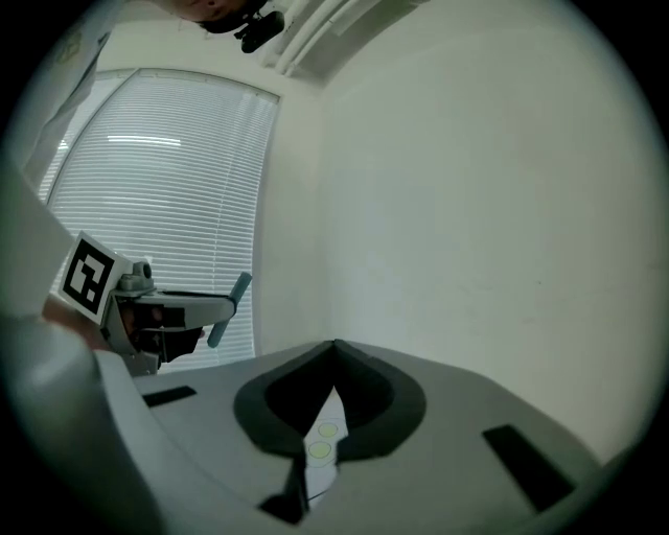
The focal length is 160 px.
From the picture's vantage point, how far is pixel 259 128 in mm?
649

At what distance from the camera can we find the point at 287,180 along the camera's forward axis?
2.348 ft

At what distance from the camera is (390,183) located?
0.440 m

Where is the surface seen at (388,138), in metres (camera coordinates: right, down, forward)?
(0.180, -0.433, 0.438)

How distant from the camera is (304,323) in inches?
26.78

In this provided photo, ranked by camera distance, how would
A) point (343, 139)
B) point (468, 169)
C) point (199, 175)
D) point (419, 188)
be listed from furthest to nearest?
point (343, 139)
point (199, 175)
point (419, 188)
point (468, 169)

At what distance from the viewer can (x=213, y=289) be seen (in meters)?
0.509

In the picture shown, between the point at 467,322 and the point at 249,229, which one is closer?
the point at 467,322

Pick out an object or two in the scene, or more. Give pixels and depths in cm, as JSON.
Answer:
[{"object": "knife", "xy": [228, 310], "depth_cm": 15.2}]

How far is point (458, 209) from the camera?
0.961 ft

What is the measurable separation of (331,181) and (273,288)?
21.67 inches

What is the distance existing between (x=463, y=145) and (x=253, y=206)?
758 mm

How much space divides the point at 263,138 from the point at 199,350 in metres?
1.026

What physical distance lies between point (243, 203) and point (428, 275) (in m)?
0.729

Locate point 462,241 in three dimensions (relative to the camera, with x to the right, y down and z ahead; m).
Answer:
(0.277, -0.051, 0.289)

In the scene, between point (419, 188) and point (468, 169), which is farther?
point (419, 188)

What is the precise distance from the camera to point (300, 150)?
0.768m

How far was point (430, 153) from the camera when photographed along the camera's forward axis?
335mm
